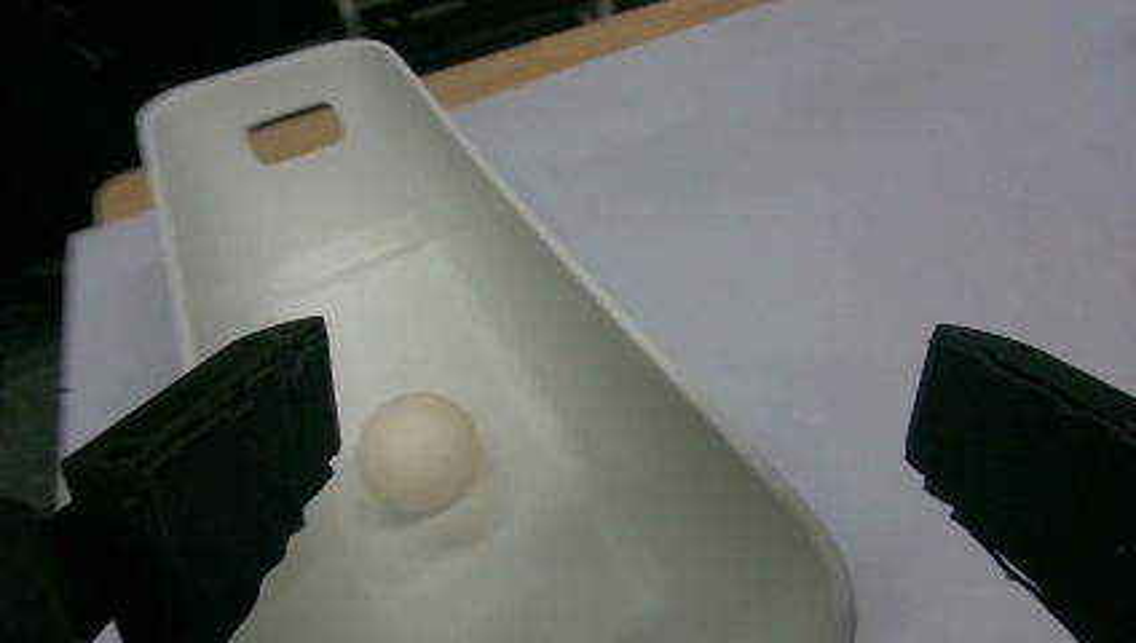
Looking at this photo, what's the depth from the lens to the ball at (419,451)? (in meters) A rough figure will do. 0.18
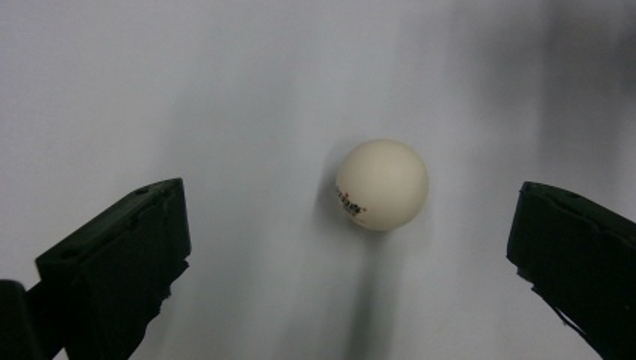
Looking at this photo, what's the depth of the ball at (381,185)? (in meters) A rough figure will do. 0.13
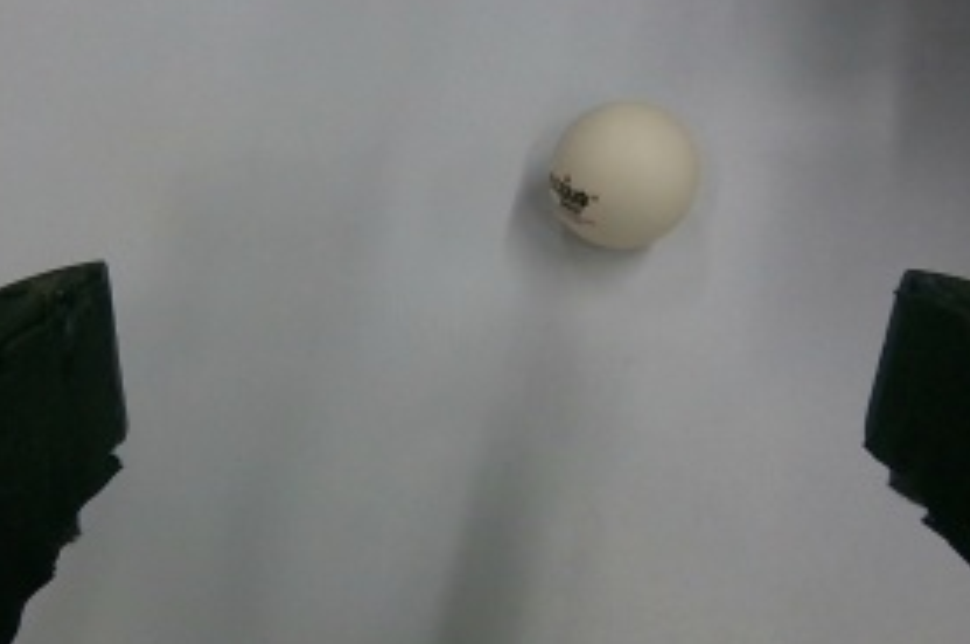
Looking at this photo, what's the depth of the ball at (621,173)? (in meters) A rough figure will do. 0.19
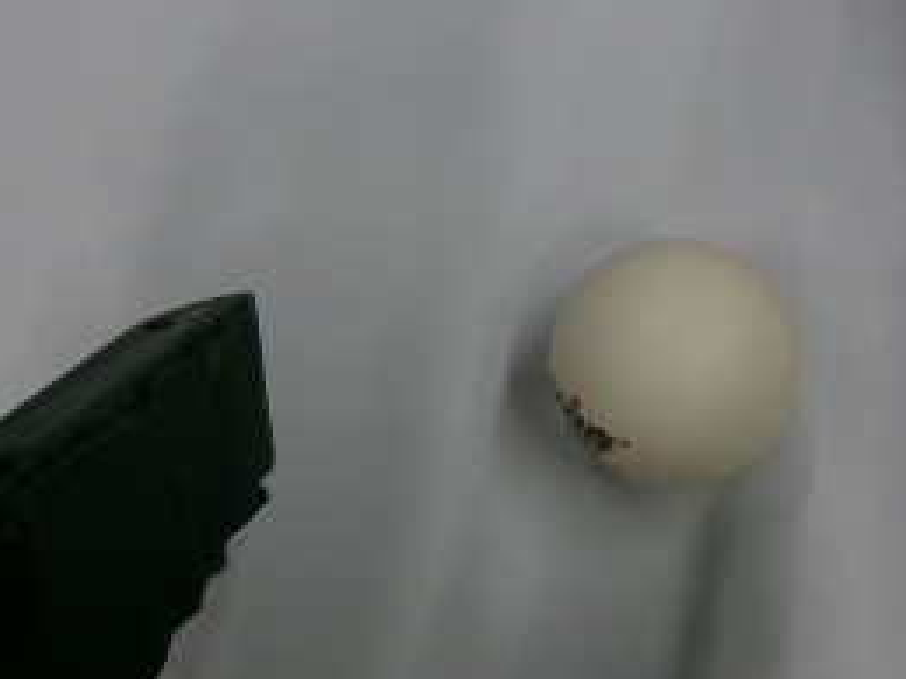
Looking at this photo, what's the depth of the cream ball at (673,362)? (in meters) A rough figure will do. 0.11
